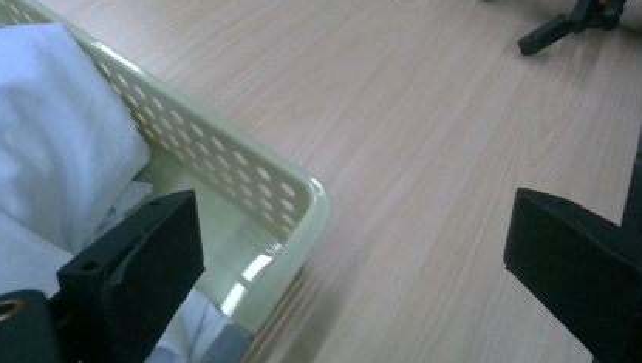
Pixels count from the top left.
| pixel <519, 301> camera distance | 21 cm |
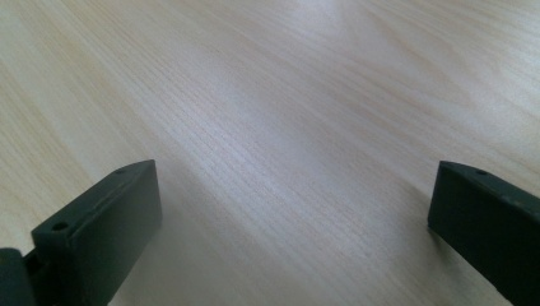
| pixel <47, 161> camera distance | 10 cm |
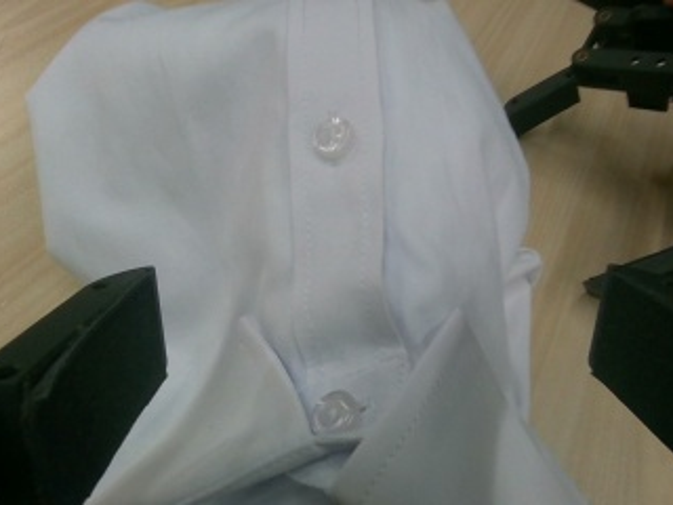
| pixel <120, 114> camera distance | 15 cm |
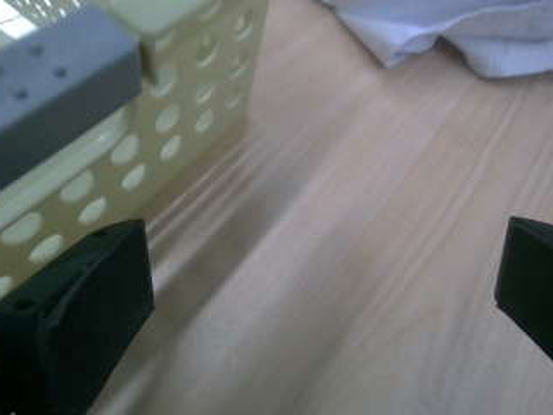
| pixel <99, 272> camera distance | 7 cm |
